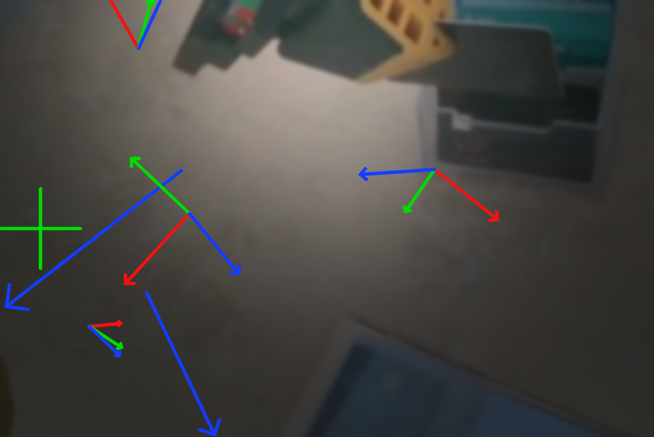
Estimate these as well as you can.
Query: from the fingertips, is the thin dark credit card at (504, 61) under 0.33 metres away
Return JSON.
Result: {"value": true}
